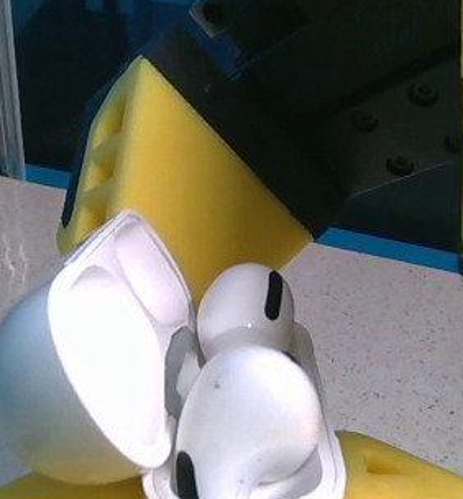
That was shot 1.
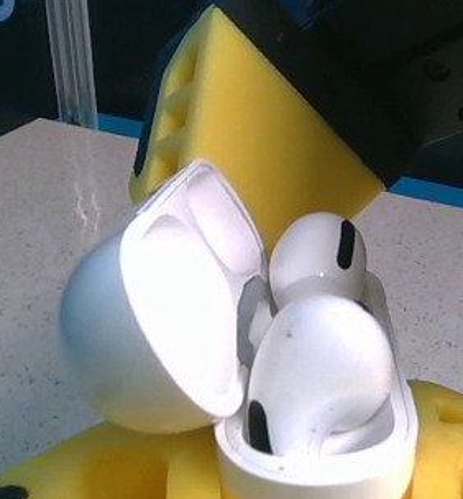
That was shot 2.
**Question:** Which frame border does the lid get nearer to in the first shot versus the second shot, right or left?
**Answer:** left

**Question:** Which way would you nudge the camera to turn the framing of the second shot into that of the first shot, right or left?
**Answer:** right

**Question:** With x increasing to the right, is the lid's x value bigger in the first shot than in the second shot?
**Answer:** no

